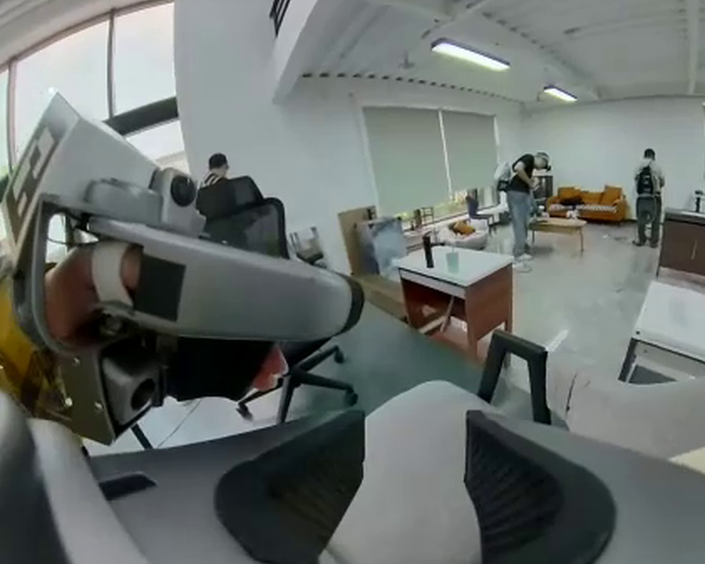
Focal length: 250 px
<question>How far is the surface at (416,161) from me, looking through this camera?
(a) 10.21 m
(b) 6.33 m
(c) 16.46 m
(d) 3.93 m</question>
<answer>d</answer>
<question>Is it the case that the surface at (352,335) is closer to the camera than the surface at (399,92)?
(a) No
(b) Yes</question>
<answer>b</answer>
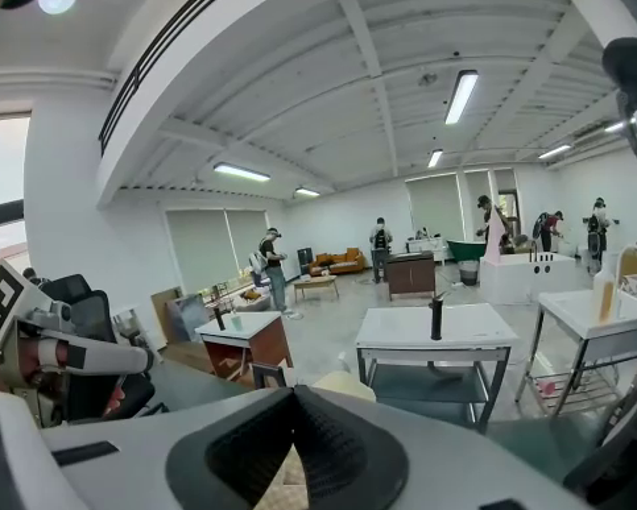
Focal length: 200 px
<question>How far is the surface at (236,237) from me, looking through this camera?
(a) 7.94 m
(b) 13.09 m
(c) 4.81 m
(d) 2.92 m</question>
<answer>c</answer>
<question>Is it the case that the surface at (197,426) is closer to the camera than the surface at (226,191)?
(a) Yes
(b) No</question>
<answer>a</answer>
